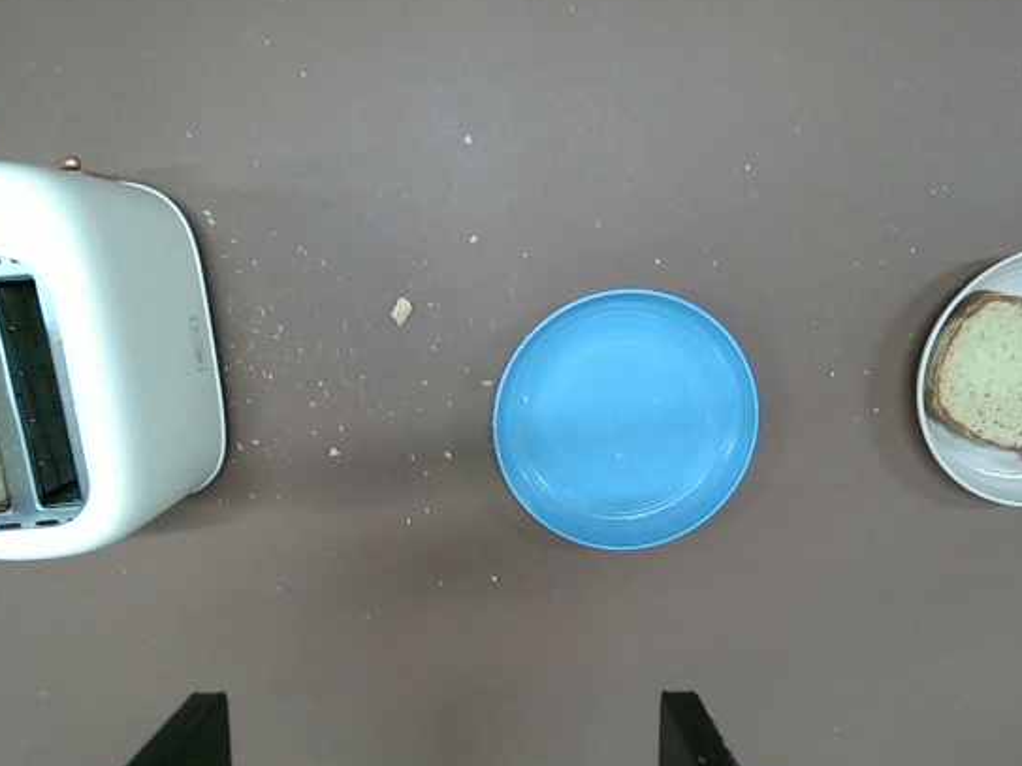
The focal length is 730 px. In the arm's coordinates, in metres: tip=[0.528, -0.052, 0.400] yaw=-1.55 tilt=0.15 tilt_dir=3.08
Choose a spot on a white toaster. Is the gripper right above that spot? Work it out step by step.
White toaster: at (76, 271)
Spot straight below the gripper: (486, 386)
Offset right in the picture ≈ -0.214 m
Offset up in the picture ≈ 0.094 m
Picture right, in the arm's axes = (cos(yaw), sin(yaw)) = (cos(-1.55), sin(-1.55)) = (0.021, -1.000)
Picture up, in the arm's axes = (-sin(yaw), cos(yaw)) = (1.000, 0.021)
Move = offset right × picture right + offset up × picture up = -0.214 × (0.021, -1.000) + 0.094 × (1.000, 0.021) = (0.090, 0.216) m
Target = tip + move = (0.528, -0.052) + (0.090, 0.216) = (0.618, 0.164) m
Length of the move = √(0.090² + 0.216²) = 0.234 m
Lined up (within 0.02 m)? 0.234 ≥ 0.02, so no
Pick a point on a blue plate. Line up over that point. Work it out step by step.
Blue plate: at (627, 403)
Spot straight below the gripper: (486, 386)
Offset right in the picture ≈ 0.109 m
Offset up in the picture ≈ -0.014 m
Picture right, in the arm's axes = (cos(yaw), sin(yaw)) = (cos(-1.55), sin(-1.55)) = (0.021, -1.000)
Picture up, in the arm's axes = (-sin(yaw), cos(yaw)) = (1.000, 0.021)
Move = offset right × picture right + offset up × picture up = 0.109 × (0.021, -1.000) + (-0.014) × (1.000, 0.021) = (-0.012, -0.109) m
Target = tip + move = (0.528, -0.052) + (-0.012, -0.109) = (0.516, -0.161) m
Length of the move = √((-0.012)² + (-0.109)²) = 0.110 m
Lined up to begin with (within 0.02 m)? 0.110 ≥ 0.02, so no
